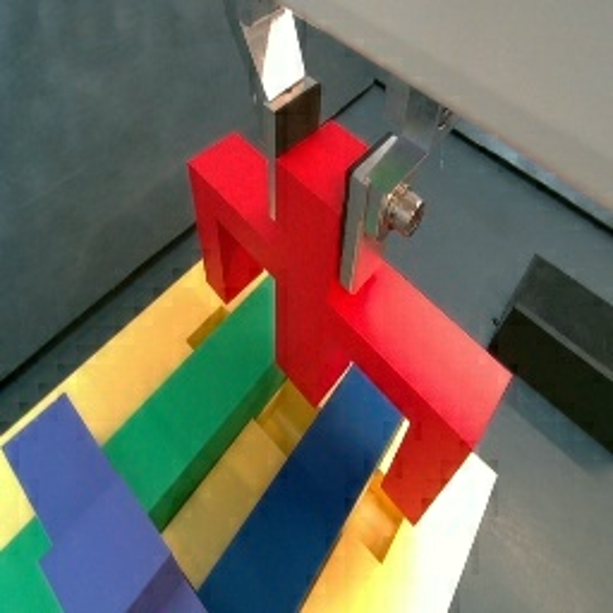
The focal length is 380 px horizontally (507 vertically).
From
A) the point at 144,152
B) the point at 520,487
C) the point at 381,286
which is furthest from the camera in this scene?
the point at 144,152

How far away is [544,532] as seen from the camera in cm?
26.8

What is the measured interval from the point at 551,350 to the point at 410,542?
18.5 centimetres

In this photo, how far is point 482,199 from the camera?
451 millimetres

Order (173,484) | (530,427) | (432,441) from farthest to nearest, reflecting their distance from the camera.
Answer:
(530,427), (173,484), (432,441)

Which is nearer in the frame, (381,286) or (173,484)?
(381,286)

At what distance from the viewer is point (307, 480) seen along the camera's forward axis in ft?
0.62

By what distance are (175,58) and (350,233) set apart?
0.32 metres

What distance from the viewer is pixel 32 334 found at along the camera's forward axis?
0.29 metres

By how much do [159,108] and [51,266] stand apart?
0.471ft

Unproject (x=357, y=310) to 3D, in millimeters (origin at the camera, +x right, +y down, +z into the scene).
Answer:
(22, 0, 143)

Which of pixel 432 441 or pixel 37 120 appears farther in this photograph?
pixel 37 120

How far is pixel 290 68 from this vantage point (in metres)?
0.13

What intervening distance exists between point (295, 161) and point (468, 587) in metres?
0.24

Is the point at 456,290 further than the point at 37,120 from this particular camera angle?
Yes

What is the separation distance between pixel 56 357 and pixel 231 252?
0.618ft

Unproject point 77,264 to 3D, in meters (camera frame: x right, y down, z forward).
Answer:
(-0.183, -0.028, 0.308)

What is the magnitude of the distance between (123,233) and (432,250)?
0.30 m

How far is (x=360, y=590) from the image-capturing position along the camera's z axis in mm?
192

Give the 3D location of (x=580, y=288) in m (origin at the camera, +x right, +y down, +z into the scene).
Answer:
(0.259, -0.014, 0.341)

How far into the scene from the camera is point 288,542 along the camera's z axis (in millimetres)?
174

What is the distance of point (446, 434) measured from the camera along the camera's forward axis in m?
0.12

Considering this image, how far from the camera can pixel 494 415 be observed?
310mm
